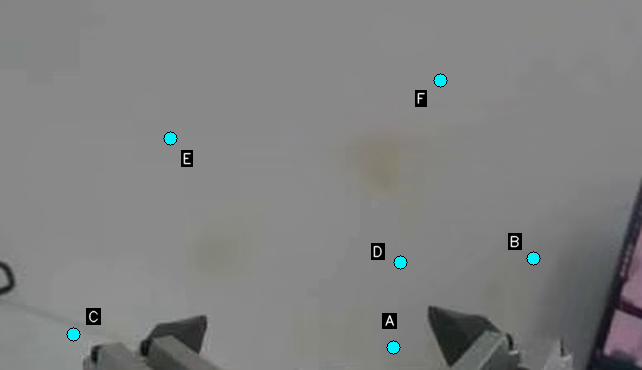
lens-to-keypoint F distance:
74 centimeters
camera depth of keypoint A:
76 centimeters
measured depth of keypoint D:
75 centimeters
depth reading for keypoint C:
62 centimeters
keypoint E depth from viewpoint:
67 centimeters
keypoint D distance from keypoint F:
25 centimeters
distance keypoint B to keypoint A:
24 centimeters
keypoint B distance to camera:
79 centimeters
